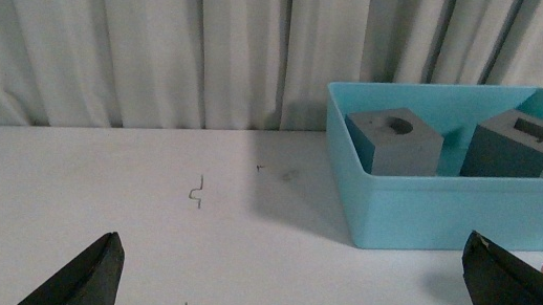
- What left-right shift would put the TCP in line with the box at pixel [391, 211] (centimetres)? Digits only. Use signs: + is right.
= 13.8
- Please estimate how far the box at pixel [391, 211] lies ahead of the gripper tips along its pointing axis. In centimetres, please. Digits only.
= 25.6
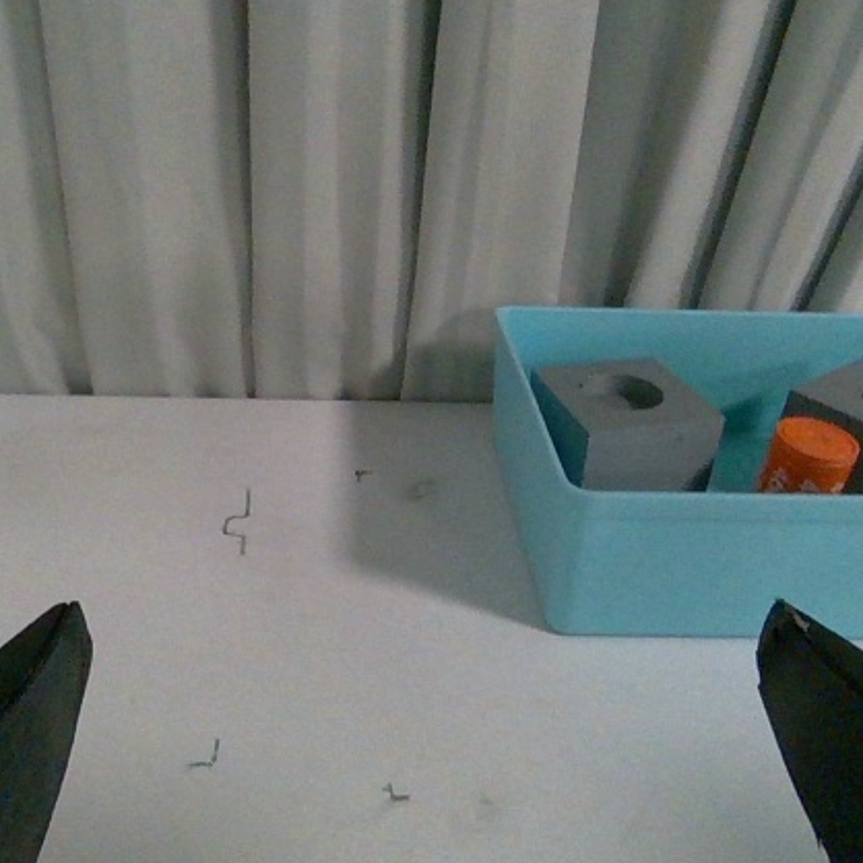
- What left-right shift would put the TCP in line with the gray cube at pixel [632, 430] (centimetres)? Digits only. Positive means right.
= 16.9
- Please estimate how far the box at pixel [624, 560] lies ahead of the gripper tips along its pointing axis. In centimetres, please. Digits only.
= 25.6
